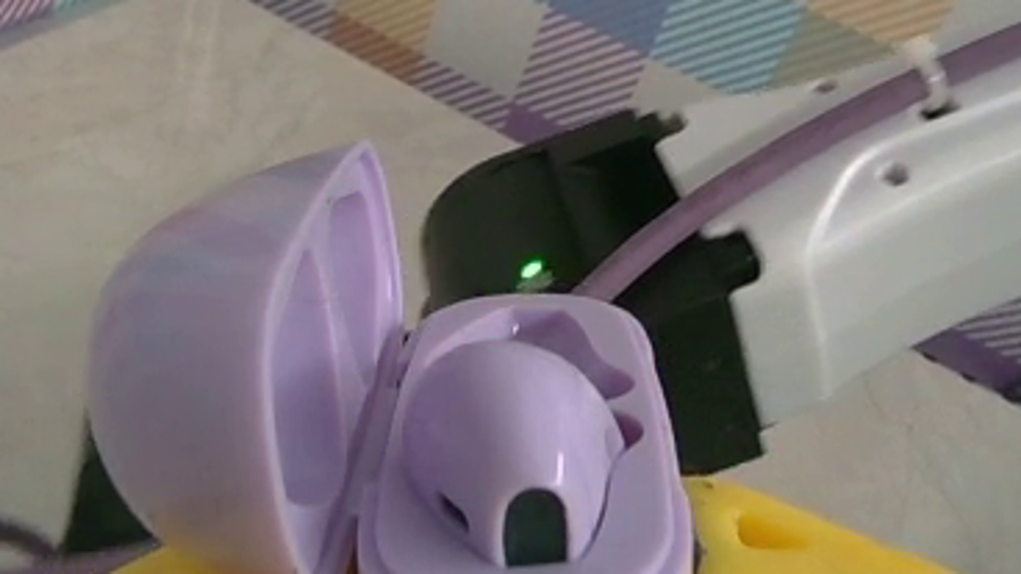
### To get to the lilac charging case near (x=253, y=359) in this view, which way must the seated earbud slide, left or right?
Left.

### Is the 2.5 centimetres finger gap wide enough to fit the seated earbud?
Yes.

